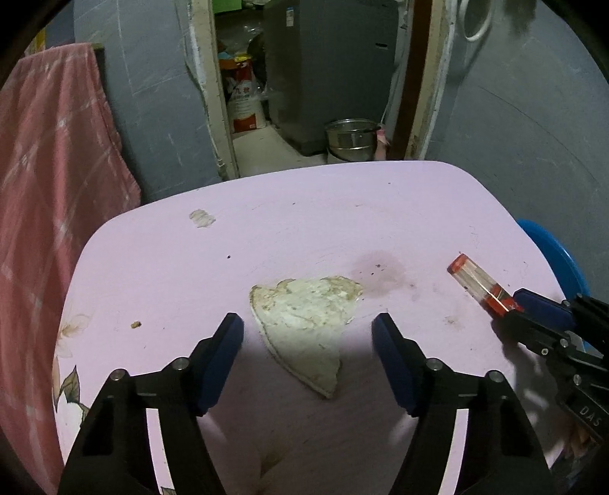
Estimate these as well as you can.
1. Range to the pink table at x=305, y=198, in mm? Format: JSON
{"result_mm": 176}
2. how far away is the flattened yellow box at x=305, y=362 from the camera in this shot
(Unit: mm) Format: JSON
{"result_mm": null}
